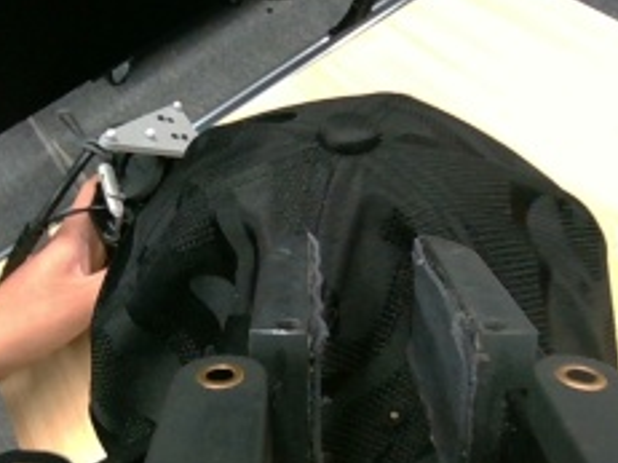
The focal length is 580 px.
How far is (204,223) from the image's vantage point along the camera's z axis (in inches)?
6.96

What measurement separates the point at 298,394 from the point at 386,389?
0.256 feet

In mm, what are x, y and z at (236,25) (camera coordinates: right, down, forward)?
(-206, -588, 1678)

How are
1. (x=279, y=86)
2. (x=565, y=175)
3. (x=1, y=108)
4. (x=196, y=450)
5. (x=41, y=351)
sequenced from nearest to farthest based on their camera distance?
(x=196, y=450), (x=41, y=351), (x=565, y=175), (x=279, y=86), (x=1, y=108)

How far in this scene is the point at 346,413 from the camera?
0.15 metres

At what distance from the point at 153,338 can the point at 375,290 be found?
7.5 cm

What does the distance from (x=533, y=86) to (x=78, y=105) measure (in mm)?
1392

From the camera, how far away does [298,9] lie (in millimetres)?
1669

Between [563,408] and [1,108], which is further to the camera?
[1,108]

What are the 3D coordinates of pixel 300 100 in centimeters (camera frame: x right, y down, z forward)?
(-0.7, -12.3, 55.0)

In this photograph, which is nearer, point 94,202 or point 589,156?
point 94,202

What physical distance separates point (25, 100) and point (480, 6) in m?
1.20

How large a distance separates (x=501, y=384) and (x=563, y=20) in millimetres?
545

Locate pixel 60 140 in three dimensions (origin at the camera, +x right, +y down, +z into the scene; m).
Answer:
(-0.684, -0.249, 1.608)

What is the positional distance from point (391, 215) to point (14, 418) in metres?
0.38

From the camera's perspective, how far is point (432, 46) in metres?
0.55

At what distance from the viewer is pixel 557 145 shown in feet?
1.50

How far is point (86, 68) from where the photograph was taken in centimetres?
146.6

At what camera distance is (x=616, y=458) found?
58 mm

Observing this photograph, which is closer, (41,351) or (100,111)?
(41,351)

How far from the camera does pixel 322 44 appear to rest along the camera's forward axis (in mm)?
1560

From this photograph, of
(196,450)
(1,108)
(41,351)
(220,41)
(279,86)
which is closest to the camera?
(196,450)

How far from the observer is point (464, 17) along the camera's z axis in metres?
0.56
